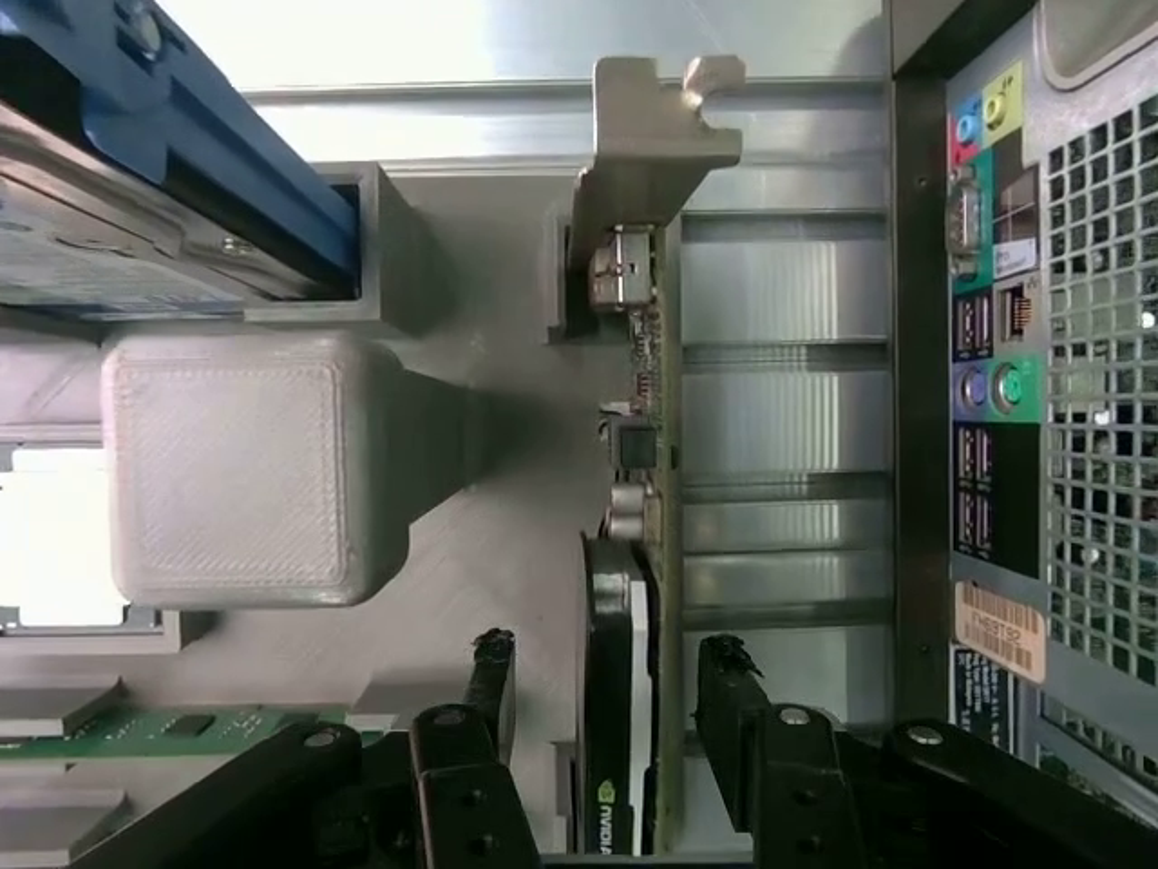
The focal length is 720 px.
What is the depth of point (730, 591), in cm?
22.0
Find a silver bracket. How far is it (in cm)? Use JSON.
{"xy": [657, 149], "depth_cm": 9.1}
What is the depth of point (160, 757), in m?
0.184
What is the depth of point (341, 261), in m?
0.163
